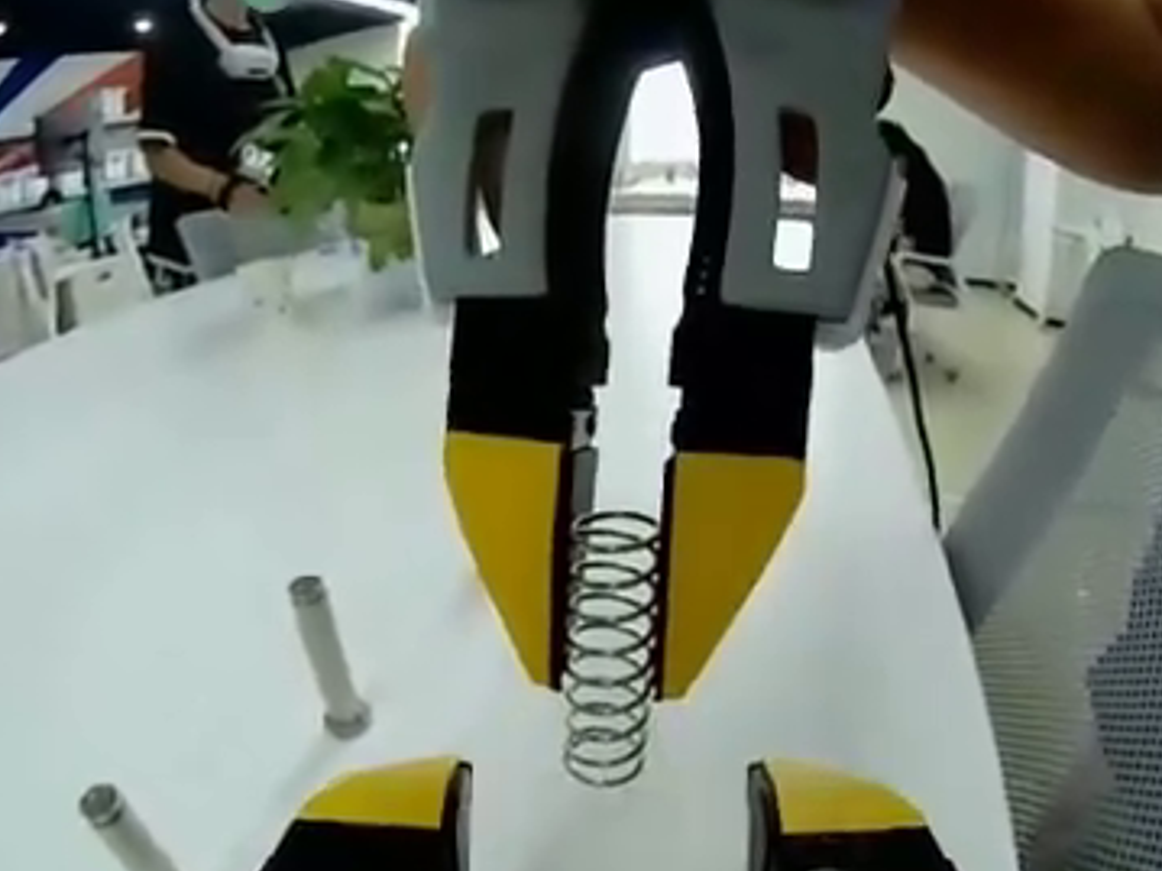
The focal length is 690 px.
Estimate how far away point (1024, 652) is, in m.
0.231
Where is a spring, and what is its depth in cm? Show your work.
Position in the image: (613, 613)
Edge pixels: (566, 647), (656, 650)
Apparent span = sqrt((656 - 566)^2 + (650 - 647)^2) = 90 px
Physical span: about 1.6 cm
Depth = focal length * physical span / apparent span = 690 * 1.6 / 90 = 12.3 cm
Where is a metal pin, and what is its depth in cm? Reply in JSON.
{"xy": [347, 713], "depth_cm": 19.9}
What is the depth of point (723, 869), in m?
0.157
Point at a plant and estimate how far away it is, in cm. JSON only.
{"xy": [331, 137], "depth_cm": 67.3}
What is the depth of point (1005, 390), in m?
2.729
